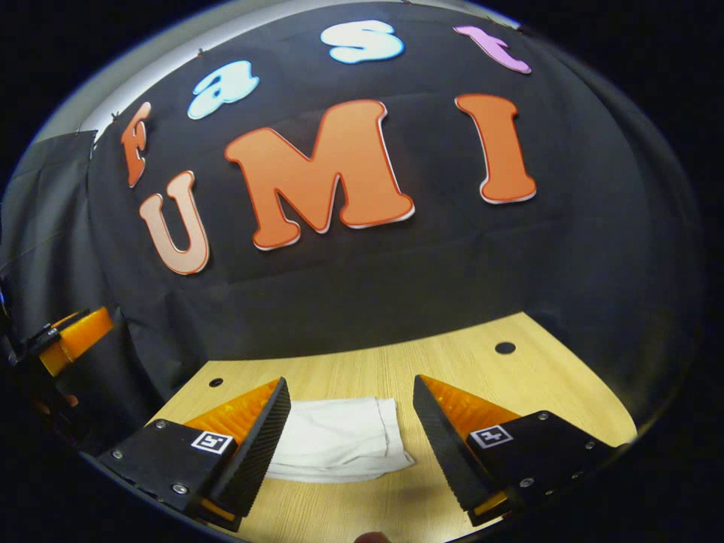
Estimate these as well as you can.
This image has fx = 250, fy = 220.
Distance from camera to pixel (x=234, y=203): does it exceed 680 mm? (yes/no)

No

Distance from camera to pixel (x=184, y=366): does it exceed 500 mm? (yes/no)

Yes

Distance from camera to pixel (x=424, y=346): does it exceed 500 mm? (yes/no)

Yes

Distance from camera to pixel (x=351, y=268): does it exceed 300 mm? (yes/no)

Yes

